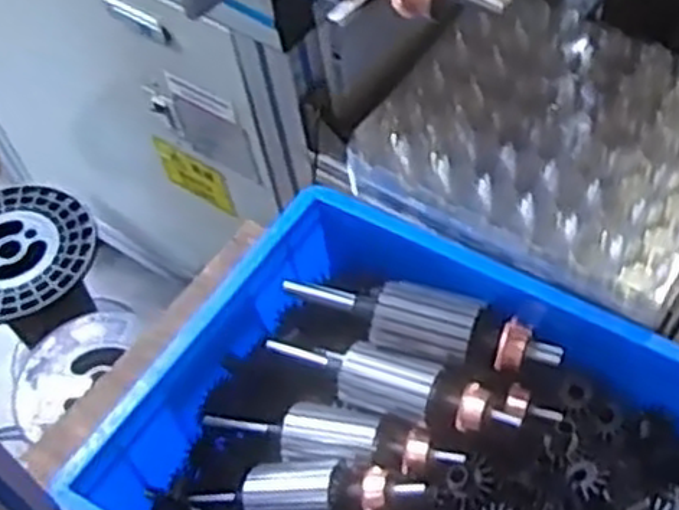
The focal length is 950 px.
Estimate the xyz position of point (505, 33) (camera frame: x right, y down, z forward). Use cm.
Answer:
(15.8, -20.9, 90.8)

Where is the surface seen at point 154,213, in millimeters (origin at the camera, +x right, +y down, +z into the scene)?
(-297, -65, 1594)

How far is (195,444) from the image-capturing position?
2.771ft

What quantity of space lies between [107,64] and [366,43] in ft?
2.256

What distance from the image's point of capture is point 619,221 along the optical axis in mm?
767

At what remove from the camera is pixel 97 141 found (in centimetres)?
153.7

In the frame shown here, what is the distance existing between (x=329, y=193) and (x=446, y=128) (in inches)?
4.75

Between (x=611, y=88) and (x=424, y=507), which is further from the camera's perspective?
(x=611, y=88)

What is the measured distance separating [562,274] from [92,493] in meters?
0.414

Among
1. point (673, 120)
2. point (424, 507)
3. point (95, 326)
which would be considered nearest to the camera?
point (424, 507)

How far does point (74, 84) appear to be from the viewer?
1482mm

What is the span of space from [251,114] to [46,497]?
0.411 metres

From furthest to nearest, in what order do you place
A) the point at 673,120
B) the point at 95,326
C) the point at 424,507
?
the point at 95,326, the point at 673,120, the point at 424,507

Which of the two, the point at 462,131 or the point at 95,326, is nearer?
the point at 462,131

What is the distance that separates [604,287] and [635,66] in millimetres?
226

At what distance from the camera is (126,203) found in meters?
1.593

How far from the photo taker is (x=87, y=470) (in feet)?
2.445

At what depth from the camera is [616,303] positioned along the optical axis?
746mm

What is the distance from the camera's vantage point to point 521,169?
2.672 feet

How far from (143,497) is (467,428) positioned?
0.932ft

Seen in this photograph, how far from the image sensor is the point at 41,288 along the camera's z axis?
1326 millimetres

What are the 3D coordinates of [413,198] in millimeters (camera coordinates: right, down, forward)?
(64, -49, 824)
